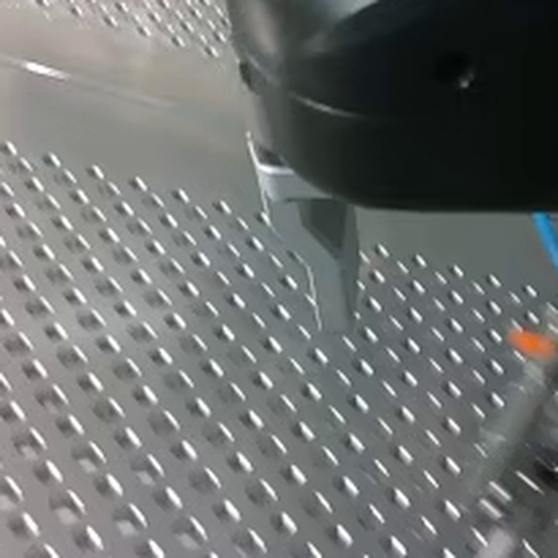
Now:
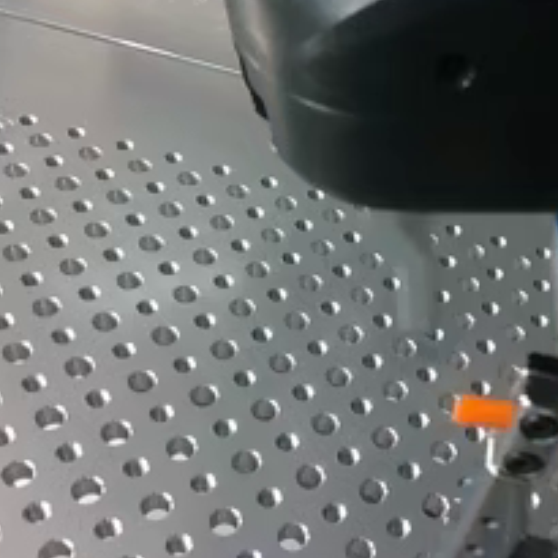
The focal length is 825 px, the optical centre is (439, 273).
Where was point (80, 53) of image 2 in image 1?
[87, 103]
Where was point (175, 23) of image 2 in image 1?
[167, 78]
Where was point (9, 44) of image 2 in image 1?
[24, 94]
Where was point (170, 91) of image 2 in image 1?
[169, 138]
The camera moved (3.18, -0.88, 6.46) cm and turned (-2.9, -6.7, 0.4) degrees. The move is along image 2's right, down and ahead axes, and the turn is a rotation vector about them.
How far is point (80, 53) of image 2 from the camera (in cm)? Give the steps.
Match in image 1: (87, 103)
Lens distortion: small
With the camera's turn undone = (87, 103) rotated by (2.9, 6.7, -0.4) degrees = (192, 69)
Disparity in x = 192 - 80 = 112 px
Pixels from centre = 192 - 439 = -247 px
Depth = (focal length * move right - pixels from centre * move ahead) / disparity = (825 * 3.18 - (-247) * 6.46) / 112 = (2623.5 - (-1595.62)) / 112 = 4219.12 / 112 = 37.7 cm
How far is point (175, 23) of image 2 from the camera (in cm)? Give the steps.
Match in image 1: (167, 78)
Lens distortion: small
With the camera's turn undone = (167, 78) rotated by (2.9, 6.7, -0.4) degrees = (266, 42)
Disparity in x = 266 - 175 = 91 px
Pixels from centre = 266 - 439 = -173 px
Depth = (focal length * move right - pixels from centre * move ahead) / disparity = (825 * 3.18 - (-173) * 6.46) / 91 = (2623.5 - (-1117.58)) / 91 = 3741.08 / 91 = 41.1 cm
